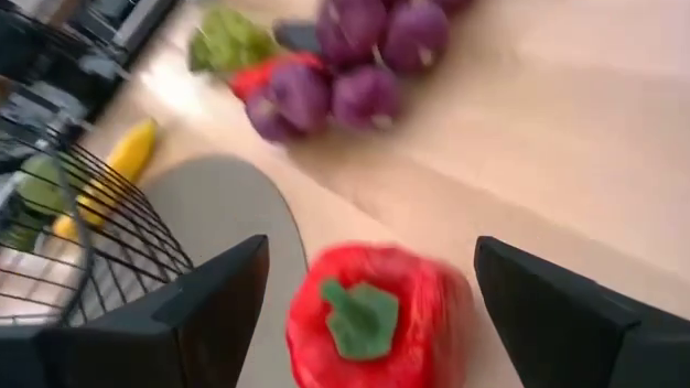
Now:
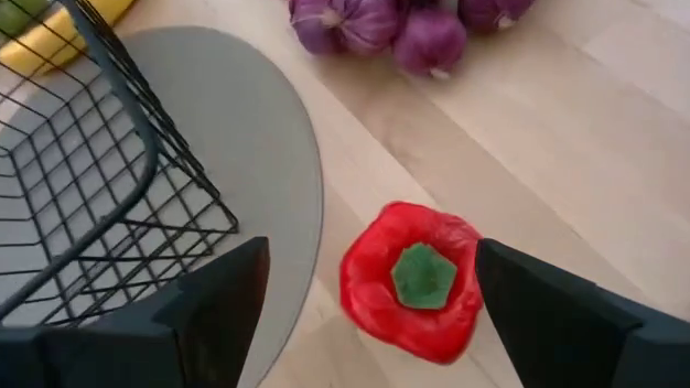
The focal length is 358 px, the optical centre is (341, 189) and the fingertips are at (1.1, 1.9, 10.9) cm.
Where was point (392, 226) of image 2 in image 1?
[323, 274]
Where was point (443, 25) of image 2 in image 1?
[366, 79]
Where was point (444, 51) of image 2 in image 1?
[375, 98]
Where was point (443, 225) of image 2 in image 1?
[378, 256]
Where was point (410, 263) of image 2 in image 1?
[348, 310]
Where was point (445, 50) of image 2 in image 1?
[375, 97]
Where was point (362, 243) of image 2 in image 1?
[298, 302]
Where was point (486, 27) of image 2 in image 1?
[414, 67]
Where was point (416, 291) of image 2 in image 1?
[357, 339]
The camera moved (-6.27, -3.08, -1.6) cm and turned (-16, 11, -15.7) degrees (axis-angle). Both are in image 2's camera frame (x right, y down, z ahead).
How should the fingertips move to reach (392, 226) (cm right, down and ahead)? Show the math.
In image 1: (323, 274)
Lens distortion: small
With the camera's turn undone = (323, 274) rotated by (16, -11, 15.7) degrees = (245, 157)
Disparity in x = 245 - 392 = -147 px
Pixels from centre = 245 - 341 = -96 px
Depth = (focal length · move right - pixels from centre · move ahead) / disparity = (358 · (-6.27) - (-96) · (-1.6)) / (-147) = (-2244.66 - 153.6) / (-147) = -2398.26 / (-147) = 16.3 cm
Right of the camera = (x - centre x) · depth / focal length = (392 - 341) · 16.3 / 358 = 2.3 cm
Down from the camera = (y - centre y) · depth / focal length = (226 - 189) · 16.3 / 358 = 1.7 cm
Offset = (right, down, depth) - fingertips = (2.3, 1.7, 16.3) - (1.1, 1.9, 10.9) = (1.2, -0.2, 5.4) cm
Would closing now pinch that exact spot? no
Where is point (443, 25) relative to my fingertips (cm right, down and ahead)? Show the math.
In image 1: (366, 79)
Lens distortion: small
With the camera's turn undone = (366, 79) rotated by (16, -11, 15.7) degrees = (344, -39)
Disparity in x = 344 - 443 = -99 px
Pixels from centre = 344 - 341 = 3 px
Depth = (focal length · move right - pixels from centre · move ahead) / disparity = (358 · (-6.27) - 3 · (-1.6)) / (-99) = (-2244.66 - (-4.8)) / (-99) = -2239.86 / (-99) = 22.6 cm
Right of the camera = (x - centre x) · depth / focal length = (443 - 341) · 22.6 / 358 = 6.4 cm
Down from the camera = (y - centre y) · depth / focal length = (25 - 189) · 22.6 / 358 = -10.4 cm
Offset = (right, down, depth) - fingertips = (6.4, -10.4, 22.6) - (1.1, 1.9, 10.9) = (5.3, -12.3, 11.7) cm
Would closing now pinch that exact spot? no
